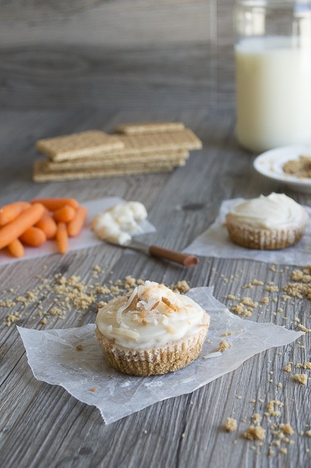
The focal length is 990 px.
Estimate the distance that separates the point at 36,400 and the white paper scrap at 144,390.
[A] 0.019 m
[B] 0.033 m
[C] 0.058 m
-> C
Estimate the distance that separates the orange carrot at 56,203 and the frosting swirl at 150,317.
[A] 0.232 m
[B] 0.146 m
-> A
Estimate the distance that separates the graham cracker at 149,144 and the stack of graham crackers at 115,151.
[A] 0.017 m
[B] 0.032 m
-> B
